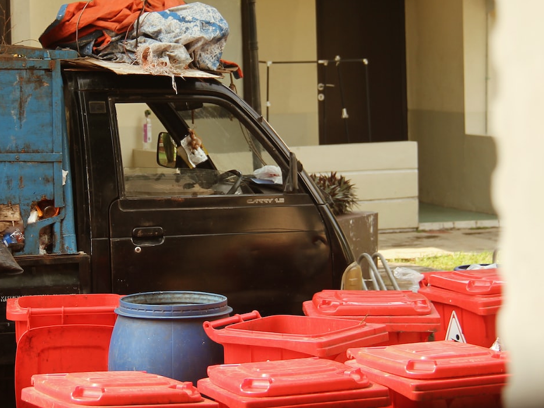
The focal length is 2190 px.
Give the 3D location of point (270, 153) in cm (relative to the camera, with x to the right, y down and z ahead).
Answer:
(-1, -27, 1167)

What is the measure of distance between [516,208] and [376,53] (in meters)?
24.8

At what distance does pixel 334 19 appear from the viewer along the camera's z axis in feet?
93.2

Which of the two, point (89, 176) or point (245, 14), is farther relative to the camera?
point (245, 14)

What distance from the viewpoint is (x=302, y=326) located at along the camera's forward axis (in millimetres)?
9356

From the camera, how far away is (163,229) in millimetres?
11042

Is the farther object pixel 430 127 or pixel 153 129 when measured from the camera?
pixel 430 127

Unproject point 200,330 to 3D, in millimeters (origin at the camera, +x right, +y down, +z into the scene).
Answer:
(-296, 522, 9023)

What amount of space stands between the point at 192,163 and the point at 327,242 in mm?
958

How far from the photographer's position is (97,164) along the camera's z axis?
1095 cm

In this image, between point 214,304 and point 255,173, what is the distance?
9.01ft

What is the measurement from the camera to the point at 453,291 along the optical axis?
10820 mm

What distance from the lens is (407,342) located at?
9.91 metres

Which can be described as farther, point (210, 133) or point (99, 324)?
point (210, 133)

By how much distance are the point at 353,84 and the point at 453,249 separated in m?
6.62

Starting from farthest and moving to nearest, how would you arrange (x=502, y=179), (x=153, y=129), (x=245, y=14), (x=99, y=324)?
(x=245, y=14), (x=153, y=129), (x=99, y=324), (x=502, y=179)

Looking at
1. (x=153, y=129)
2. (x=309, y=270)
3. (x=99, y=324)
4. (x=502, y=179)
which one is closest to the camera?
(x=502, y=179)

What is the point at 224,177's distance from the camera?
11.9 meters

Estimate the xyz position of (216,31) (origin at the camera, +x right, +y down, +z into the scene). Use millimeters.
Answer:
(-305, -945, 11937)

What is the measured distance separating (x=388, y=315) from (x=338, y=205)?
11.5m

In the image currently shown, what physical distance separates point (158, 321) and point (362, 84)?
2056cm

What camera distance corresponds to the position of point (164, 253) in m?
11.0

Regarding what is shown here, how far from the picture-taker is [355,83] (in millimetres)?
29078
